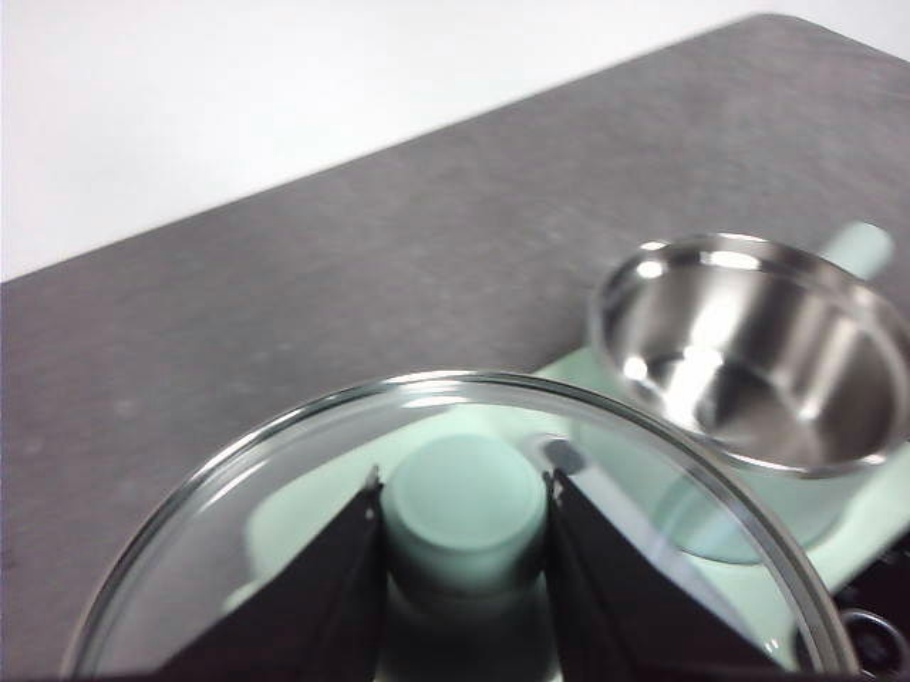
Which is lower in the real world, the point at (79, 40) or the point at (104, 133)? It's the point at (104, 133).
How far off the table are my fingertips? The tips are 272 millimeters up.
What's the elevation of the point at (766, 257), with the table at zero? Its height is 140 millimeters.
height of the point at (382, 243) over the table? It's 0 millimeters up.
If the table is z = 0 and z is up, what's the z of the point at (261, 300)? It's 0 millimeters up.
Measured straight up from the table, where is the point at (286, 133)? Its height is 49 millimeters.
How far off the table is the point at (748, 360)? Its height is 77 millimeters.
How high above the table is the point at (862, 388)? Its height is 113 millimeters.
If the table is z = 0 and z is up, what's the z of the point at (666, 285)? Its height is 132 millimeters.
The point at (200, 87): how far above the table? It's 114 millimeters up.
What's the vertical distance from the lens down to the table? It's 384 millimeters up.
